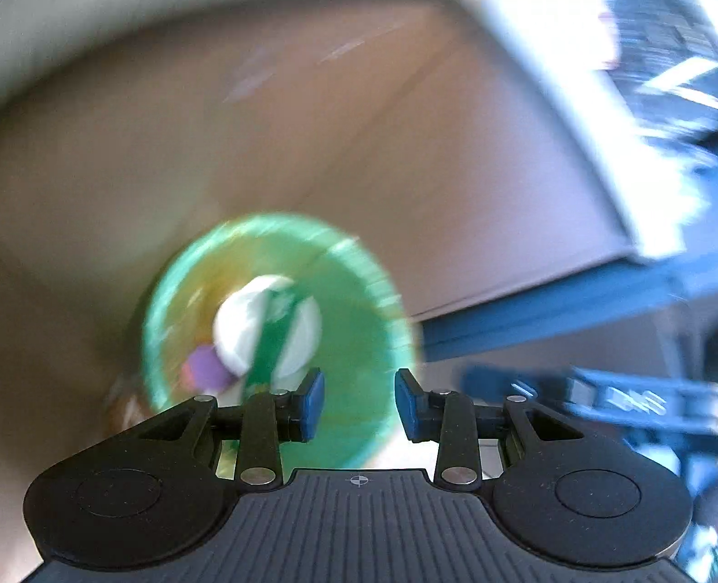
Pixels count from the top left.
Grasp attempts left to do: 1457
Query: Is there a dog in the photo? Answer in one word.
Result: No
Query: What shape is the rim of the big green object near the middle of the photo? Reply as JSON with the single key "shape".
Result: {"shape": "round"}
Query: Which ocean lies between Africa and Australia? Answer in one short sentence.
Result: The Indian Ocean lies between Africa and Australia.
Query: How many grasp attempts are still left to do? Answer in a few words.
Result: 1457 grasp attempts
Query: Pixel <446, 323> is how far from the camera?
Result: 78.5 centimeters.
Query: Can you tell how far pixel <390, 167> is from the camera?
Result: 50.4 centimeters.
Query: What's the depth to pixel <512, 183>?
Result: 41.9 centimeters.
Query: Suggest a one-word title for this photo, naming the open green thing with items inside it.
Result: Container
